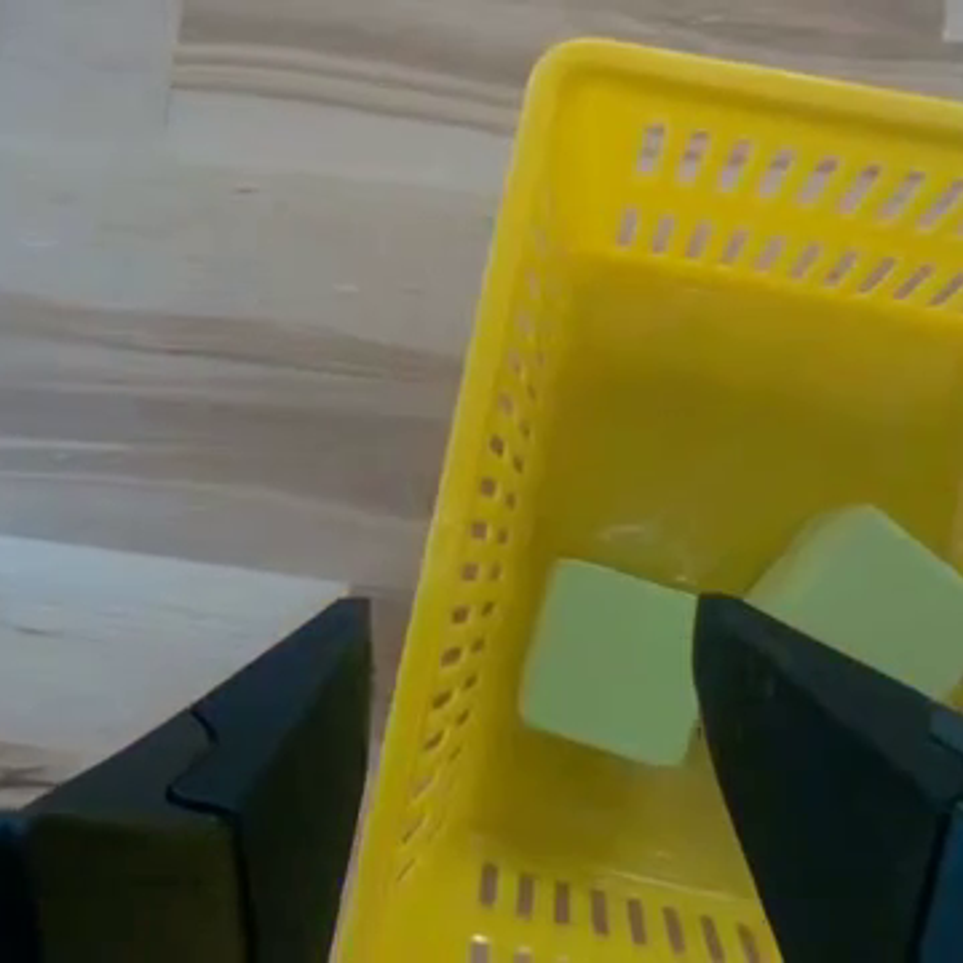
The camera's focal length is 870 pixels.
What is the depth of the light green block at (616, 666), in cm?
15.3
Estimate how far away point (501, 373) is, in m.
0.135
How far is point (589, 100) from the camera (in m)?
0.135
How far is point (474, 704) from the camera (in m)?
0.173
